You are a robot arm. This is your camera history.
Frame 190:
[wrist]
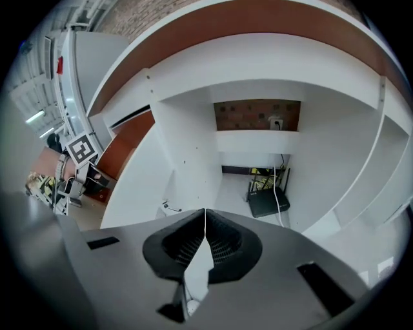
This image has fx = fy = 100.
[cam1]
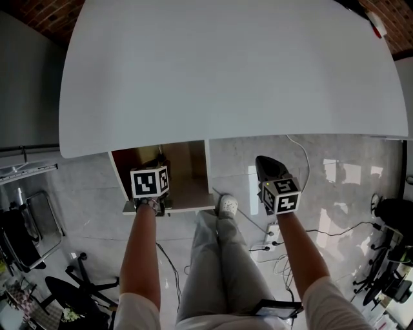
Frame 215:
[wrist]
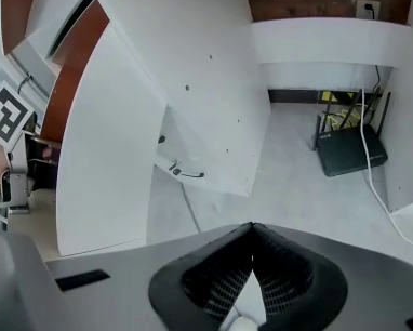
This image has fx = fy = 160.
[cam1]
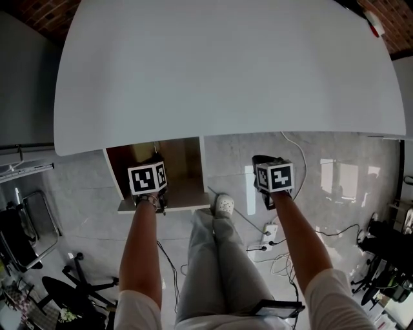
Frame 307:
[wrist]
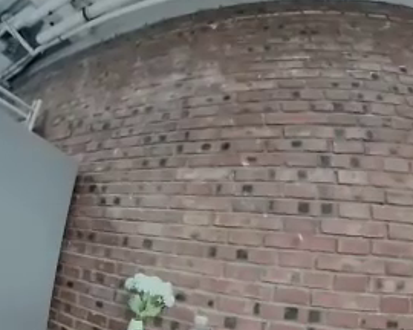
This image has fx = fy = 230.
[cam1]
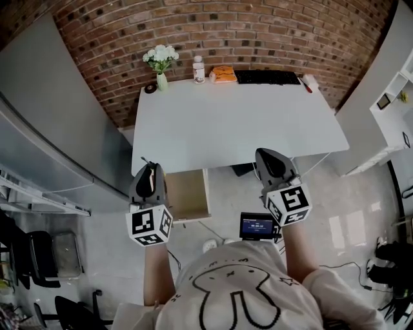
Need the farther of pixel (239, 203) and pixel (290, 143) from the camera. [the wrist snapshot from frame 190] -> Pixel (239, 203)
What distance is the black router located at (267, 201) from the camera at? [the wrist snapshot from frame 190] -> 54.2 centimeters
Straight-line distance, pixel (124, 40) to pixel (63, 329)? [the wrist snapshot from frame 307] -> 173.5 centimeters
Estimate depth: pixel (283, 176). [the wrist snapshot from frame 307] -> 84.6 centimeters
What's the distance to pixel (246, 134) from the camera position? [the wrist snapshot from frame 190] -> 53.3 centimeters
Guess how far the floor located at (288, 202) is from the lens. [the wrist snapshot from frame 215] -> 49.9 centimeters
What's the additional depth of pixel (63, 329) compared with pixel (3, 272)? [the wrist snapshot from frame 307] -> 18.4 centimeters
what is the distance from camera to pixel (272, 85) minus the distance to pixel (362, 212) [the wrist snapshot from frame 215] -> 28.3 centimeters
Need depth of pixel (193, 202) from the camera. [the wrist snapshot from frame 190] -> 37.7 centimeters
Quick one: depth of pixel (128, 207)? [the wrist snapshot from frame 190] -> 14.6 centimeters
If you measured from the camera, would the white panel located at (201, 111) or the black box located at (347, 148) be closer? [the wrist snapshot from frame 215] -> The white panel
